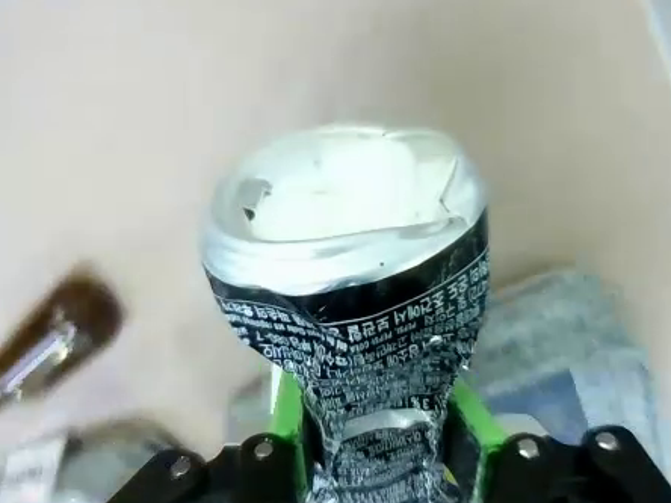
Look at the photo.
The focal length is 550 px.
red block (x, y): not in frame
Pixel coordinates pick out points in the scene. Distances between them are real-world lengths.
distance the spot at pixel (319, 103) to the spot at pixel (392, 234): 21 cm
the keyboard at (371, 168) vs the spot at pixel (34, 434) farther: keyboard not visible
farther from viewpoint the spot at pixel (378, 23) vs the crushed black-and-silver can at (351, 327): the spot at pixel (378, 23)
